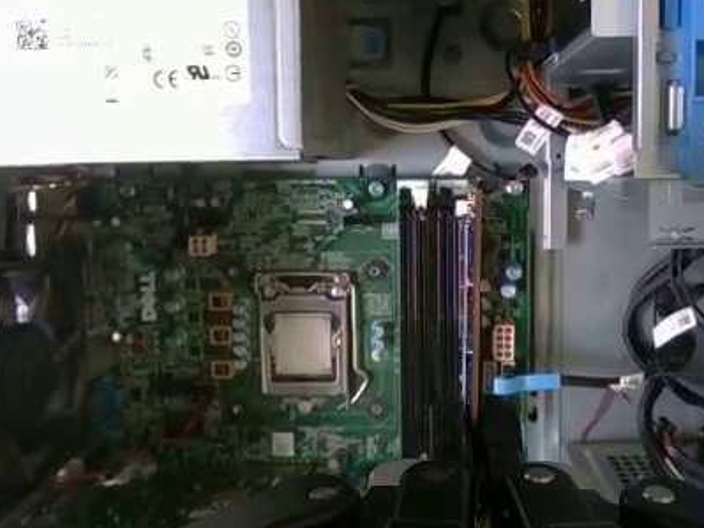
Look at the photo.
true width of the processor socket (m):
0.050
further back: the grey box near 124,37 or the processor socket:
processor socket
